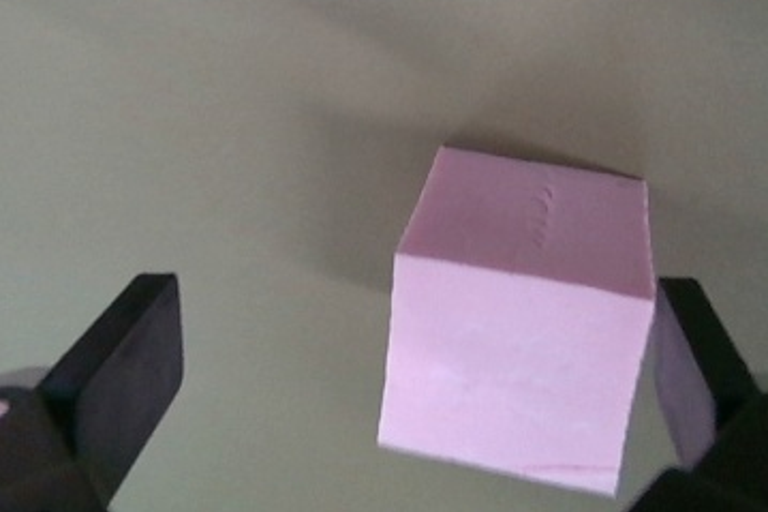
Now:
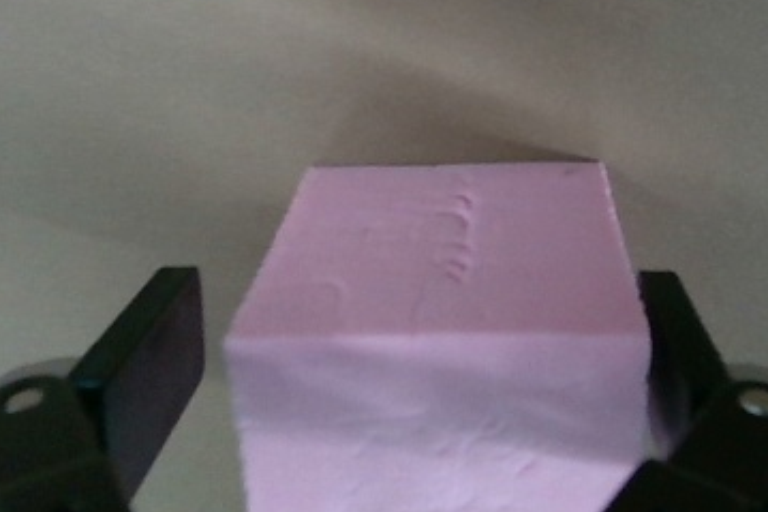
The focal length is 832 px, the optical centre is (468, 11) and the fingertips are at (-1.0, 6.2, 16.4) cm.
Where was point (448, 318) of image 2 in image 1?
[533, 268]
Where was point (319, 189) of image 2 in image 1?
[450, 163]
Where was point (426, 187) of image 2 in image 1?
[522, 176]
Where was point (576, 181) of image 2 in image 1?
[625, 191]
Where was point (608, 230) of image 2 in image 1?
[641, 230]
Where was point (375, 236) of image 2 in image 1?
[487, 204]
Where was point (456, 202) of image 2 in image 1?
[542, 191]
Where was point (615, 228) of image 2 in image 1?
[645, 229]
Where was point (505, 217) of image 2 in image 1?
[573, 208]
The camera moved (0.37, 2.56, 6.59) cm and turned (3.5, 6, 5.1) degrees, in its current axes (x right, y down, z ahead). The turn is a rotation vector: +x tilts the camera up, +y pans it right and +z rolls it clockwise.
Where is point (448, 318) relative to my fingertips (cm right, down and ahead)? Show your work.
Match in image 1: (533, 268)
Lens distortion: small
Without the rotation = (533, 268) rotated by (-3.5, -6, -5.1) degrees = (472, 321)
Disparity in x = 472 - 448 = 24 px
Pixels from centre = 472 - 468 = 4 px
Depth = (focal length * move right - pixels from centre * move ahead) / disparity = (832 * 0.37 - 4 * 6.59) / 24 = (307.84 - 26.36) / 24 = 281.48 / 24 = 11.7 cm
Right of the camera = (x - centre x) * depth / focal length = (448 - 468) * 11.7 / 832 = -0.3 cm
Down from the camera = (y - centre y) * depth / focal length = (318 - 11) * 11.7 / 832 = 4.3 cm
Offset = (right, down, depth) - fingertips = (-0.3, 4.3, 11.7) - (-1.0, 6.2, 16.4) = (0.7, -1.9, -4.7) cm
Would closing now pinch that exact spot? no
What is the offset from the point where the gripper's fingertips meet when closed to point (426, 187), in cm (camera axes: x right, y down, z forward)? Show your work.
Match in image 1: (522, 176)
Lens distortion: small
Without the rotation = (522, 176) rotated by (-3.5, -6, -5.1) degrees = (452, 227)
Disparity in y = 227 - 187 = 40 px
Pixels from centre = 227 - 11 = 216 px
Depth = (focal length * move down - pixels from centre * move ahead) / disparity = (832 * 2.56 - 216 * 6.59) / 40 = (2129.92 - 1423.44) / 40 = 706.48 / 40 = 17.7 cm
Right of the camera = (x - centre x) * depth / focal length = (426 - 468) * 17.7 / 832 = -0.9 cm
Down from the camera = (y - centre y) * depth / focal length = (187 - 11) * 17.7 / 832 = 3.7 cm
Offset = (right, down, depth) - fingertips = (-0.9, 3.7, 17.7) - (-1.0, 6.2, 16.4) = (0.1, -2.5, 1.3) cm
Would closing now pinch that exact spot? no
